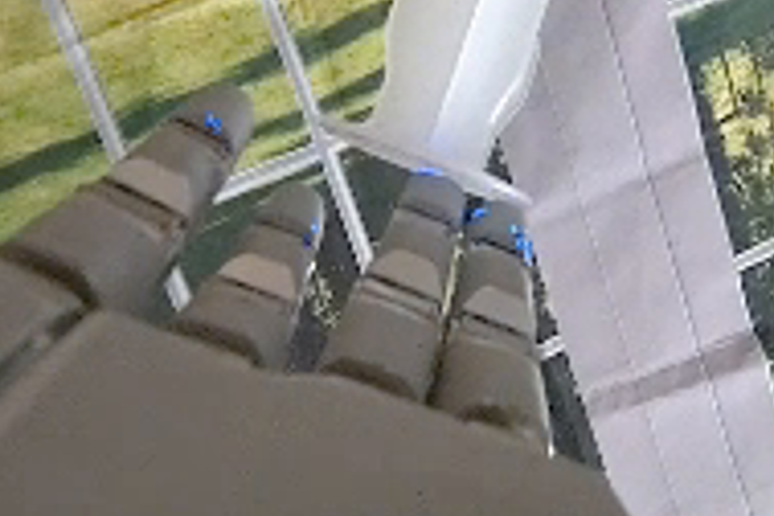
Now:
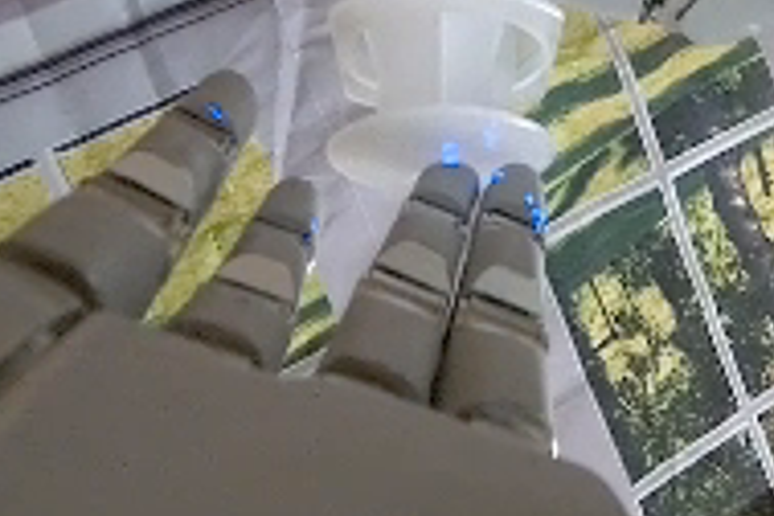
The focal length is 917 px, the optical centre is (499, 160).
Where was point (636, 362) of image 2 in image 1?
[756, 141]
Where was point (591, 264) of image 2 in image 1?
[725, 38]
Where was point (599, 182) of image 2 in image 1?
out of view
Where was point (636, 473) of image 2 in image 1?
[740, 245]
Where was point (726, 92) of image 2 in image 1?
out of view
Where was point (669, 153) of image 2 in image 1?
out of view
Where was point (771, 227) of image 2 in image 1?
out of view
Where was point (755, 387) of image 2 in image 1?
out of view
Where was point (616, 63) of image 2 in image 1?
out of view
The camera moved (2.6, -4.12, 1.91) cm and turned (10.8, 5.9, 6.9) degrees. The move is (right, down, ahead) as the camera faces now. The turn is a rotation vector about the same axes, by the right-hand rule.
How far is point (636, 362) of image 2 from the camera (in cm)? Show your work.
Match in image 1: (756, 141)
Lens distortion: small, but non-square pixels can throw off triangulation
Depth ≈ 70.8 cm
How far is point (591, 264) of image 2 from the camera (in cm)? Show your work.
Match in image 1: (725, 38)
Lens distortion: small, but non-square pixels can throw off triangulation
Depth ≈ 69.5 cm
